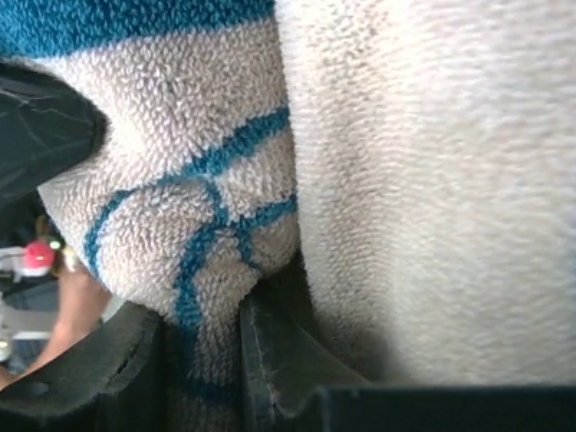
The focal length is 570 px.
Q: Let me know the depth of the spot at 117,98. Roughly is fine.
A: approx. 0.10 m
Q: In this picture, how far from the camera is the spot at 533,164? Roughly is fine.
A: approx. 0.07 m
Q: Give me the direct distance from the spot at 305,259 to the spot at 115,3. Roughly is fine.
A: approx. 0.06 m
Q: How far does the camera sit from the spot at 318,154? Roughly is fine.
A: approx. 0.10 m
Q: Give me the direct distance from the spot at 20,161 to the spot at 533,164. Roughly is fine.
A: approx. 0.09 m
Q: In three-dimensional space, how far apart are the spot at 408,36 and the spot at 318,154? Roughly is fine.
A: approx. 0.03 m
Q: Camera distance of the spot at 20,161? Roughly is fine.
A: approx. 0.10 m
